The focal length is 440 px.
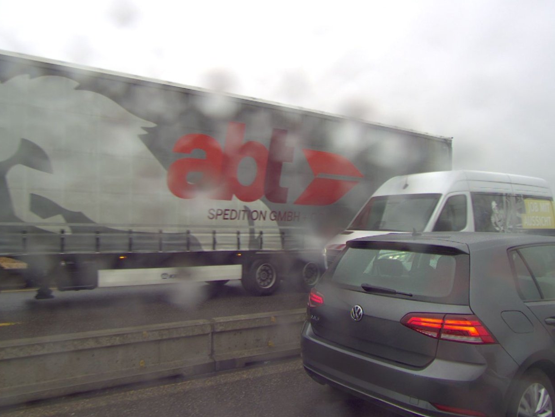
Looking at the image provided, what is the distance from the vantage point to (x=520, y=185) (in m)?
10.1

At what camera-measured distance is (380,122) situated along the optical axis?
11.9 meters

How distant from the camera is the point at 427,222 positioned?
8.80m

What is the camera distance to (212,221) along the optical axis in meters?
8.82

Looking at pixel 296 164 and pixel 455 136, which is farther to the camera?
pixel 455 136

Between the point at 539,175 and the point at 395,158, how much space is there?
3.15 metres

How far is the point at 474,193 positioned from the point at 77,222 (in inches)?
289

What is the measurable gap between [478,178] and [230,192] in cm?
502

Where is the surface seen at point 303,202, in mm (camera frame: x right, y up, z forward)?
(552, 123, 9965)

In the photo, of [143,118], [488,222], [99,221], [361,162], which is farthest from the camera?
[361,162]

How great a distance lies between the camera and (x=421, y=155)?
12.9 meters

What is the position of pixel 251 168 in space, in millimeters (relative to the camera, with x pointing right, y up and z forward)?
(-587, 815, 9489)

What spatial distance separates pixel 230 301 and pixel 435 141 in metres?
7.79

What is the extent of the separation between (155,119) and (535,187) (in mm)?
8321

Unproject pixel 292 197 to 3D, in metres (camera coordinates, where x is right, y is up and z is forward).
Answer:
(0.30, 0.22, 9.93)

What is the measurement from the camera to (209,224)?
8.79 m

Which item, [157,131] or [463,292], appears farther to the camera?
[157,131]

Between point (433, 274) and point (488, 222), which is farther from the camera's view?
point (488, 222)

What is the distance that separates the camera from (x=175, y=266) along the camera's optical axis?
11.1m

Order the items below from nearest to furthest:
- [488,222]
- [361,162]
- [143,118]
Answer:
1. [143,118]
2. [488,222]
3. [361,162]

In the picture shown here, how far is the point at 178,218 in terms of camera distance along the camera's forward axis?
847 centimetres

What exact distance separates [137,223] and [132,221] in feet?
0.36

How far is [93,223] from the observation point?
290 inches
